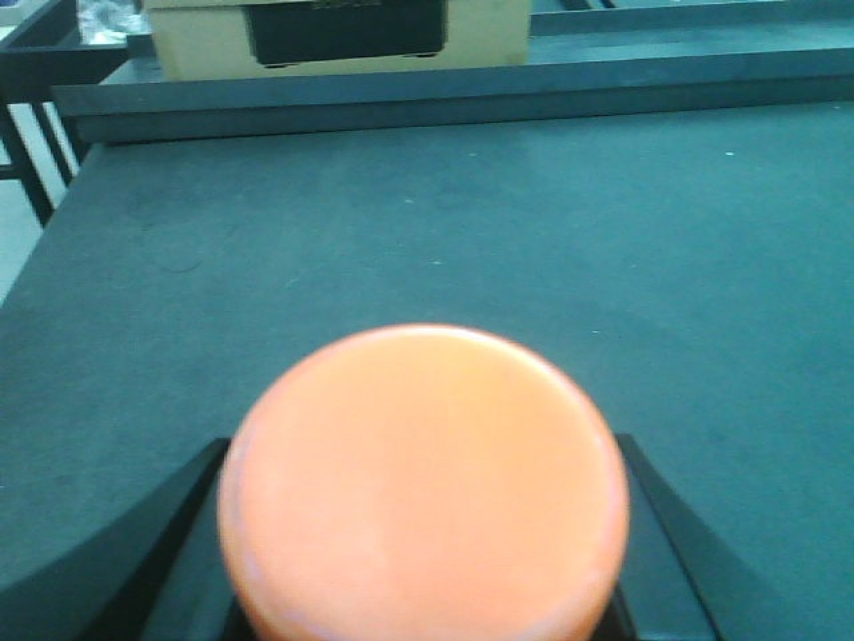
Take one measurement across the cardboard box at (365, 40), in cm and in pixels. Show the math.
True size ≈ 45.8 cm
Edges: (155, 40), (527, 40)
Apparent size = 527 - 155 = 372 px
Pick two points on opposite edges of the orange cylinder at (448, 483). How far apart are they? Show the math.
True size ≈ 5.3 cm
Edges: (222, 483), (626, 483)
Apparent size = 626 - 222 = 404 px
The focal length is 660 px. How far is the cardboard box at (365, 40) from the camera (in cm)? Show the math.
Distance from the camera = focal length * true size / apparent size = 660 * 45.8 / 372 = 81.3 cm
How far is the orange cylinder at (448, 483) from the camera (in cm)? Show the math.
Distance from the camera = focal length * true size / apparent size = 660 * 5.3 / 404 = 8.7 cm
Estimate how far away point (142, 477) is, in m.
0.481
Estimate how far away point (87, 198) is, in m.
0.777
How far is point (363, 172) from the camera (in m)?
0.793
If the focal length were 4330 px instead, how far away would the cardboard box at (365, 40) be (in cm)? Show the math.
Distance from the camera = focal length * true size / apparent size = 4330 * 45.8 / 372 = 533.1 cm
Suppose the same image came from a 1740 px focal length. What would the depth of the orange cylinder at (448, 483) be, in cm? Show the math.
Distance from the camera = focal length * true size / apparent size = 1740 * 5.3 / 404 = 22.8 cm
